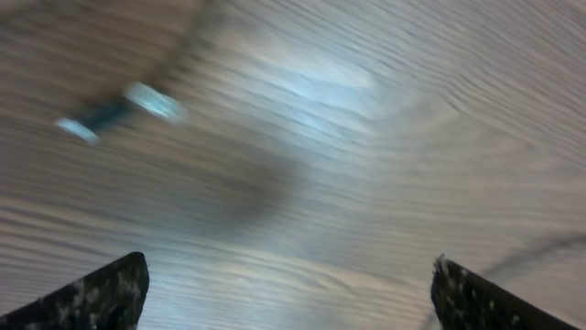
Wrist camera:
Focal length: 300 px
[request] How far does the camera sit from the spot at pixel (167, 275)?
[reply] 0.176 m
[request] What depth would a depth sensor at the camera report for the spot at pixel (205, 305)?
[reply] 0.186 m
[request] Camera-to-spot at pixel (424, 302) range?
[reply] 0.225 m
[request] The spot at pixel (142, 49) is how far from the camera?
[reply] 0.144 m
[request] What depth would a depth sensor at the camera report for the spot at pixel (146, 50)?
[reply] 0.145 m
[request] i need the depth for the spot at pixel (311, 27)
[reply] 0.159 m
[request] distance camera the spot at pixel (91, 70)
[reply] 0.142 m
